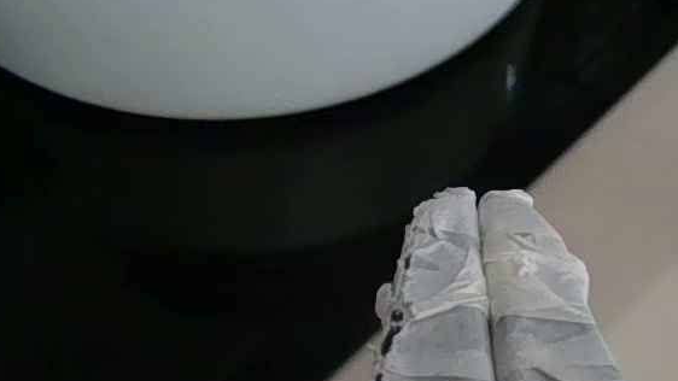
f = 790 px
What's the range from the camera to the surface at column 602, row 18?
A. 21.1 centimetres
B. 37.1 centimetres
B.
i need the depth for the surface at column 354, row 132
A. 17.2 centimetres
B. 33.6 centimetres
B.
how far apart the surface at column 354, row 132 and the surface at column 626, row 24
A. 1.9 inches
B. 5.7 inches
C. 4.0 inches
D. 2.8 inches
B.
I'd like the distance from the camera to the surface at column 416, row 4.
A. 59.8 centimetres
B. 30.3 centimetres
B.
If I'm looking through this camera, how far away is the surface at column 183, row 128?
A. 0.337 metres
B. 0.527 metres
A.
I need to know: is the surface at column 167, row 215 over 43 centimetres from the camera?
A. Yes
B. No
B.
